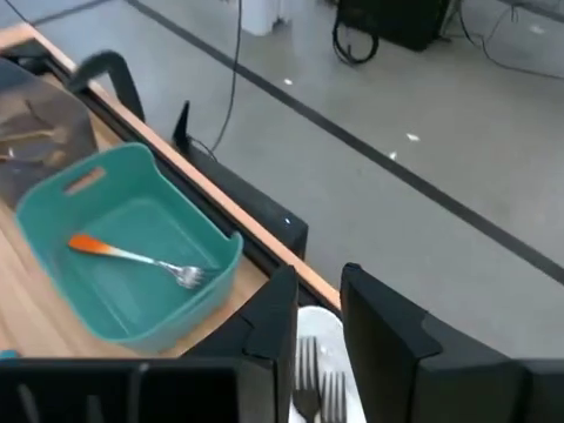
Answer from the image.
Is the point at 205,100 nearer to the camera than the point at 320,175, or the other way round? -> The point at 320,175 is in front.
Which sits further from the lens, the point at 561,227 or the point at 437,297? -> That would be the point at 561,227.
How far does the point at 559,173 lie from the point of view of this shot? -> The point at 559,173 sits about 5.6ft away.
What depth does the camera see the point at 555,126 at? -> I'd say 6.2ft.
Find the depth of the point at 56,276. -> 1.1ft from the camera.
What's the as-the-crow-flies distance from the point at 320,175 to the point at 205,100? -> That's roughly 2.4ft.
